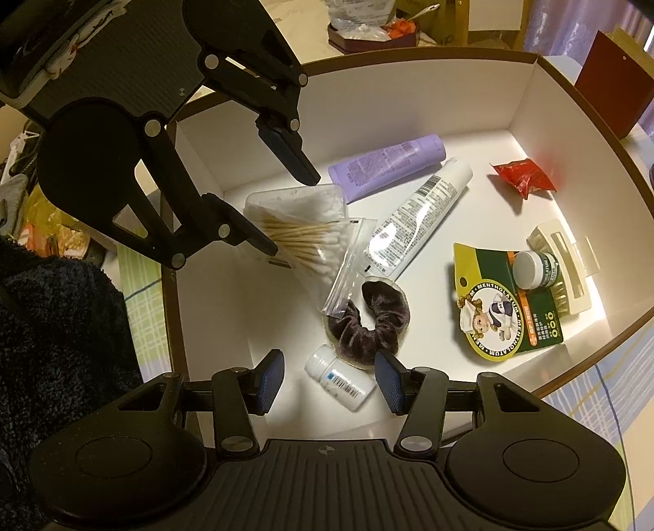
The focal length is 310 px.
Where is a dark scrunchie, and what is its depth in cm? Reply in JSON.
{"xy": [359, 343], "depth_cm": 19.4}
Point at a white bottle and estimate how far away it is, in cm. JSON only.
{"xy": [346, 382], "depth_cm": 20.0}
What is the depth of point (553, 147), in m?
0.222
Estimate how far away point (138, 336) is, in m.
0.251
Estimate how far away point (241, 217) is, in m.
0.149
